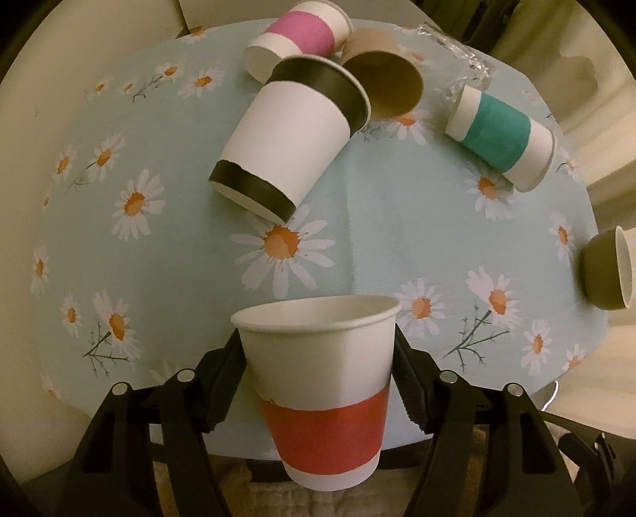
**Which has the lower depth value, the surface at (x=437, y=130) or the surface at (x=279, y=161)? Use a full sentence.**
From the camera's viewpoint, the closer of the surface at (x=437, y=130) and the surface at (x=279, y=161) is the surface at (x=279, y=161).

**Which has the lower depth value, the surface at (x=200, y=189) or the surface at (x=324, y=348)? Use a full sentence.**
From the camera's viewpoint, the closer of the surface at (x=200, y=189) and the surface at (x=324, y=348) is the surface at (x=324, y=348).

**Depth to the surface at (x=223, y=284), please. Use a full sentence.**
The camera sees the surface at (x=223, y=284) at a depth of 15.2 cm.

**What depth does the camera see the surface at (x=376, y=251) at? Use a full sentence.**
From the viewpoint of this photo, the surface at (x=376, y=251) is 16.1 cm away.

